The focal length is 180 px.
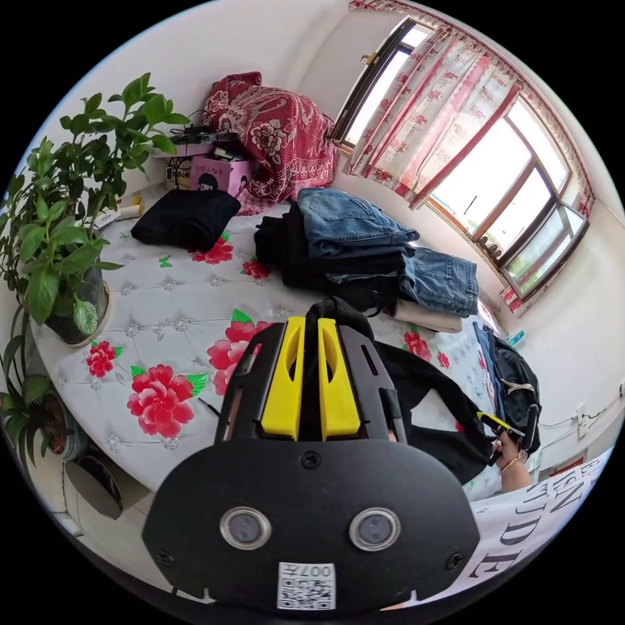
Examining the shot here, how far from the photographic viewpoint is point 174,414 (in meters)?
0.24

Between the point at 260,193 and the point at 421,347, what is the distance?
960 millimetres

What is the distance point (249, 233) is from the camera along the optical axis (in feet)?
2.01

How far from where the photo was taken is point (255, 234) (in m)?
0.48

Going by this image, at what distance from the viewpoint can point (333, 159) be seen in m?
1.22

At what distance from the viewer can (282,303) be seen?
0.48m

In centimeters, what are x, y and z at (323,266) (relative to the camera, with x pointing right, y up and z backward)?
(2.1, 13.0, -46.0)

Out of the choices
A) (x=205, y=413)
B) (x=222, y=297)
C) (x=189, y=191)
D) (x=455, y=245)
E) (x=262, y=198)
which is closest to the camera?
(x=205, y=413)

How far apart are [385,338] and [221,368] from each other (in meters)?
0.49

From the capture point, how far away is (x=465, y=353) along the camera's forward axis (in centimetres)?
77.1

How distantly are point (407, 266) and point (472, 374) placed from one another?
68.6cm

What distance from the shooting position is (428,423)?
44.4cm

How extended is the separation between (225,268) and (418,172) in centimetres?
178.7

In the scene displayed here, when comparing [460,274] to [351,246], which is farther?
[460,274]

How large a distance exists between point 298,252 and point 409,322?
0.53m

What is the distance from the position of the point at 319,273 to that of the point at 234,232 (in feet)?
1.22

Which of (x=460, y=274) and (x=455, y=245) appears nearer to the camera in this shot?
(x=460, y=274)

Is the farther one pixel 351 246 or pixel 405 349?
pixel 405 349

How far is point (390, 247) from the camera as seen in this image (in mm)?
463

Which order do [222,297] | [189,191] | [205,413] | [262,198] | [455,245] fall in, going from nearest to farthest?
1. [205,413]
2. [222,297]
3. [189,191]
4. [262,198]
5. [455,245]

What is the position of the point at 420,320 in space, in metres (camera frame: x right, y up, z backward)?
(0.398, -0.012, -0.627)

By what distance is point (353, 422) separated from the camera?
0.06m

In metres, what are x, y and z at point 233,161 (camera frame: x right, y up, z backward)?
(-0.306, 0.583, -0.497)
